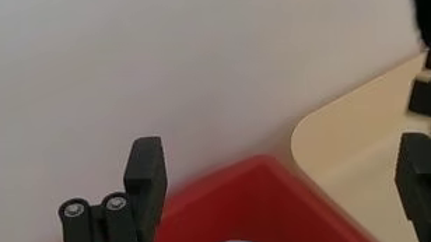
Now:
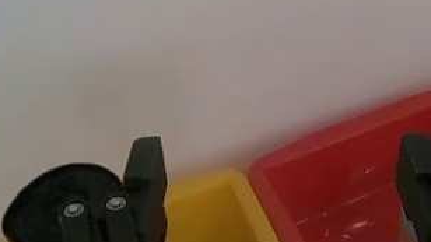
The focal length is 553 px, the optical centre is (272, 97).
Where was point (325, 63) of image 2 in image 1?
[118, 160]
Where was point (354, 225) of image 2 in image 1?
out of view
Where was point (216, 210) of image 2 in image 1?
out of view
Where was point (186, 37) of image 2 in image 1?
out of view
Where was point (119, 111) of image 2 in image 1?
out of view
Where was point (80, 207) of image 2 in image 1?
on the gripper
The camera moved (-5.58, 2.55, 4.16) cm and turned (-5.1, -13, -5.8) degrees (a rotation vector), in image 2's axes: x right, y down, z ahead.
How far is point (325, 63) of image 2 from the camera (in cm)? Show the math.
Match in image 1: (118, 160)
Lens distortion: small
Corrected for the turn = (118, 160) rotated by (5.1, 13, 5.8) degrees = (245, 100)
Parallax in x = 245 - 325 = -80 px
Pixels from centre = 245 - 272 = -27 px
Depth = (focal length · move right - pixels from centre · move ahead) / parallax = (553 · (-5.58) - (-27) · 4.16) / (-80) = (-3085.74 - (-112.32)) / (-80) = -2973.42 / (-80) = 37.2 cm
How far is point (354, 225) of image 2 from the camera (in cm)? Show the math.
Match in image 1: out of view, so can't triangulate
Estimated depth ≈ 39.7 cm
